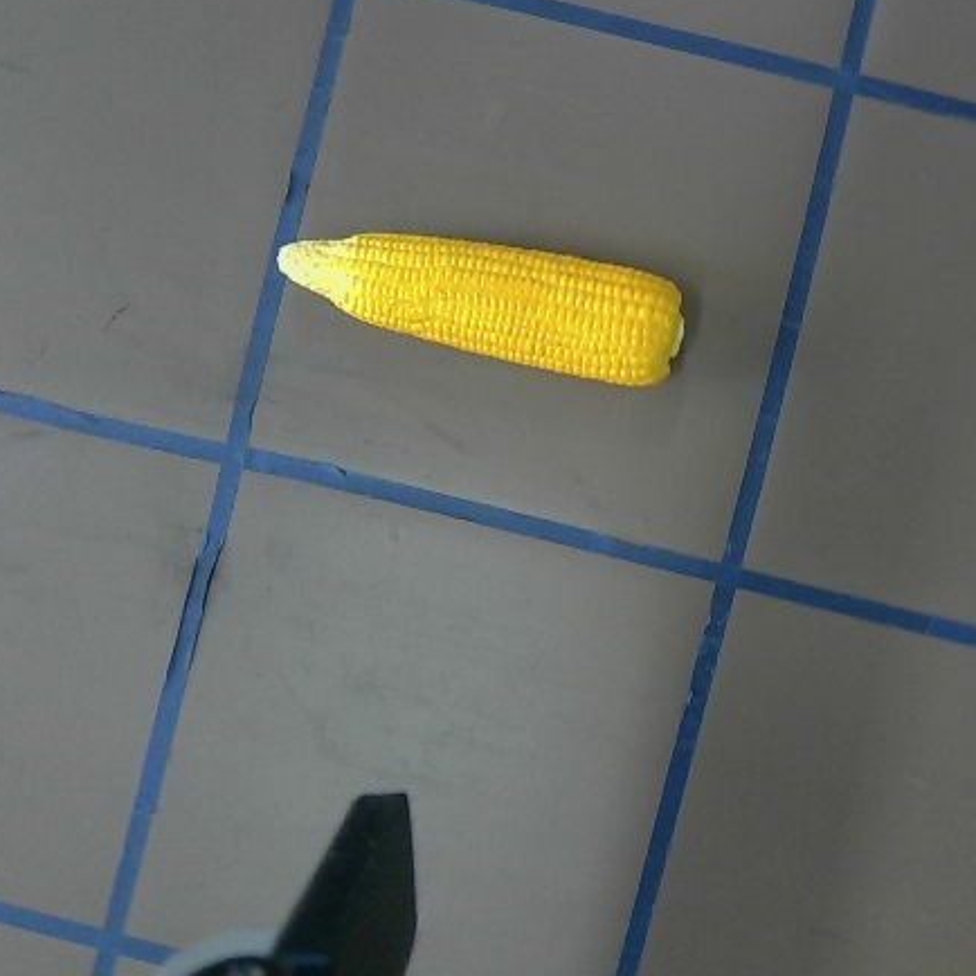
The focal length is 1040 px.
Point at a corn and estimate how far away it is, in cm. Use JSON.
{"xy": [527, 306], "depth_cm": 44.6}
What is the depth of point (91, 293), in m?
0.49
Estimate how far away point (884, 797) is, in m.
0.49
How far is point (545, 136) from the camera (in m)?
0.49
